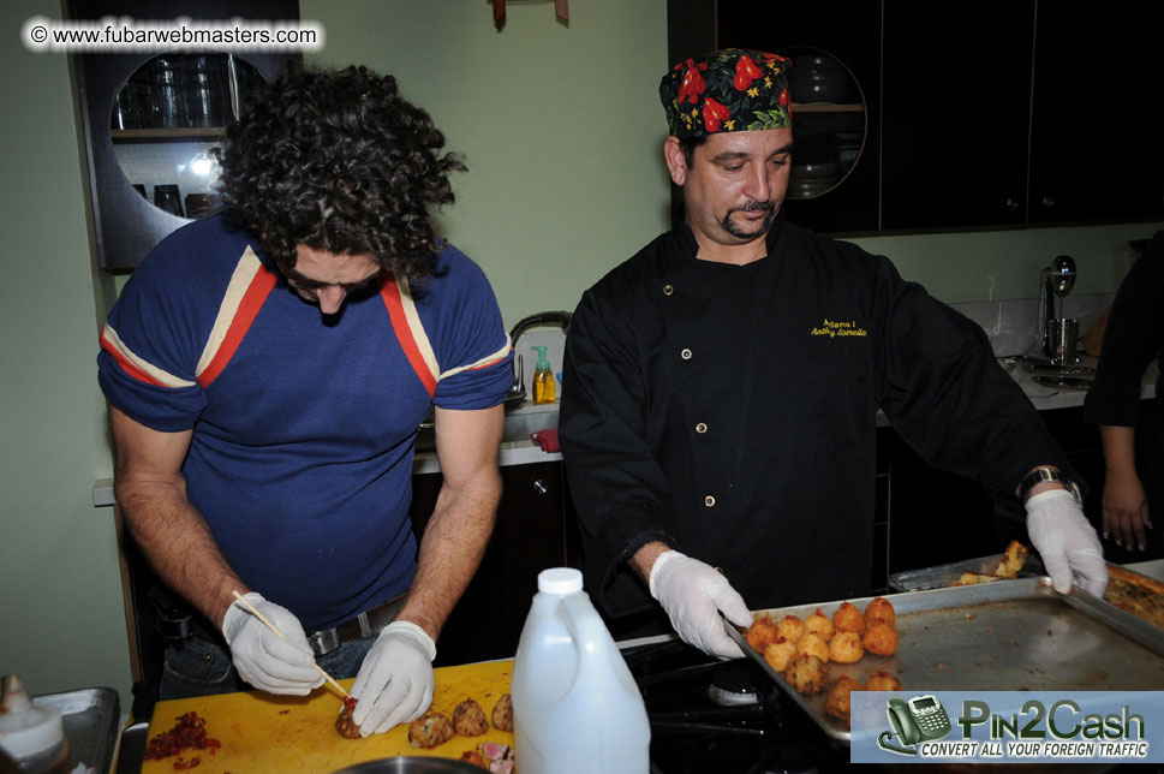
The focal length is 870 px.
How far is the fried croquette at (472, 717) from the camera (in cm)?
118.9
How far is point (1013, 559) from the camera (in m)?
1.435
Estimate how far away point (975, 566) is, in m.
1.527
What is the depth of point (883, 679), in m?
1.058
